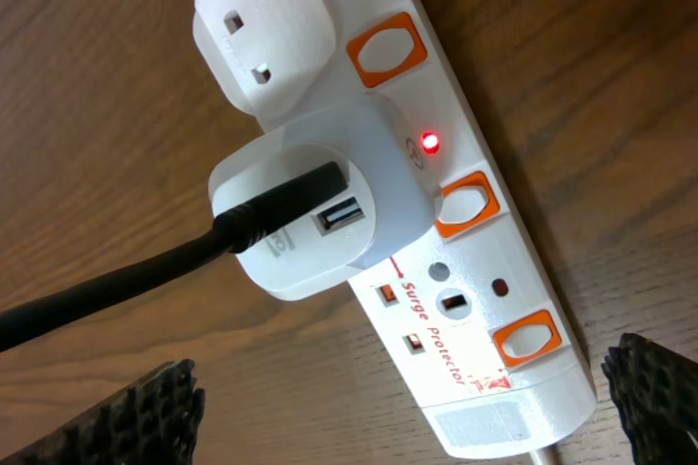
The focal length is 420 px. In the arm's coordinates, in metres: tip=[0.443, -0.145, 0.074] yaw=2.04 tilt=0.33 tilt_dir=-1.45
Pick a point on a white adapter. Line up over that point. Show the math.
White adapter: pixel (294, 269)
Where the gripper would land: (437, 279)
Gap right in the image ≈ -0.037 m
Gap up in the image ≈ 0.012 m
Image right, in the arm's axes = (cos(yaw), sin(yaw)) = (cos(2.04), sin(2.04)) = (-0.452, 0.892)
Image up, in the arm's axes = (-sin(yaw), cos(yaw)) = (-0.892, -0.452)
Move = gap right * image right + gap up * image up = -0.037 * (-0.452, 0.892) + 0.012 * (-0.892, -0.452) = (0.006, -0.038) m
Target = tip + move = (0.443, -0.145) + (0.006, -0.038) = (0.449, -0.183) m
Distance to move = sqrt(0.006^2 + (-0.038)^2) = 0.038 m
Already lined up (within 0.02 m)? 0.038 >= 0.02, so no
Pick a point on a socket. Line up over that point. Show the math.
Socket: pixel (494, 336)
Where the gripper would land: (437, 279)
Gap right in the image ≈ 0.021 m
Gap up in the image ≈ -0.020 m
Image right, in the arm's axes = (cos(yaw), sin(yaw)) = (cos(2.04), sin(2.04)) = (-0.452, 0.892)
Image up, in the arm's axes = (-sin(yaw), cos(yaw)) = (-0.892, -0.452)
Move = gap right * image right + gap up * image up = 0.021 * (-0.452, 0.892) + (-0.020) * (-0.892, -0.452) = (0.008, 0.028) m
Target = tip + move = (0.443, -0.145) + (0.008, 0.028) = (0.451, -0.117) m
Distance to move = sqrt(0.008^2 + 0.028^2) = 0.029 m
Already lined up (within 0.02 m)? 0.029 >= 0.02, so no
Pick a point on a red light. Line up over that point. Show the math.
Red light: pixel (428, 140)
Where the gripper would land: (437, 279)
Gap right in the image ≈ -0.005 m
Gap up in the image ≈ 0.048 m
Image right, in the arm's axes = (cos(yaw), sin(yaw)) = (cos(2.04), sin(2.04)) = (-0.452, 0.892)
Image up, in the arm's axes = (-sin(yaw), cos(yaw)) = (-0.892, -0.452)
Move = gap right * image right + gap up * image up = -0.005 * (-0.452, 0.892) + 0.048 * (-0.892, -0.452) = (-0.041, -0.026) m
Target = tip + move = (0.443, -0.145) + (-0.041, -0.026) = (0.402, -0.171) m
Distance to move = sqrt((-0.041)^2 + (-0.026)^2) = 0.049 m
Already lined up (within 0.02 m)? 0.049 >= 0.02, so no
